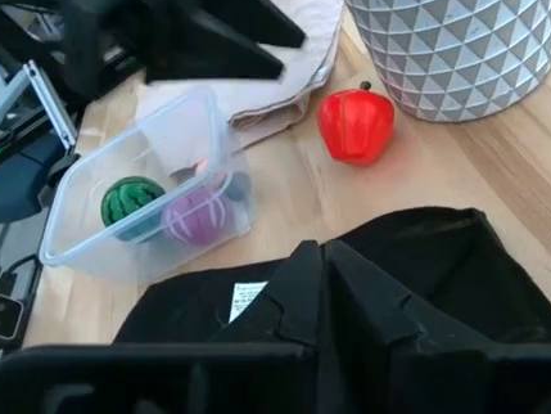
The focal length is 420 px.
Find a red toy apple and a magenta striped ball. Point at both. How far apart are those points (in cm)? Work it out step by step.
Red toy apple: pixel (357, 111), depth ≈ 30.2 cm
Magenta striped ball: pixel (197, 210), depth ≈ 30.4 cm
Difference across the image ≈ 13.6 cm
Depth difference = 30.4 - 30.2 = 0.2 cm
Distance = sqrt(difference across the image^2 + depth difference^2) = sqrt(13.6^2 + 0.2^2) = 13.6 cm
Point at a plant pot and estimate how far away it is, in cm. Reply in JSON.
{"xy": [457, 17], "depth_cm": 24.3}
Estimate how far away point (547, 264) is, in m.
0.23
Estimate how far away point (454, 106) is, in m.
0.30
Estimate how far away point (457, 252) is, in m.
0.24
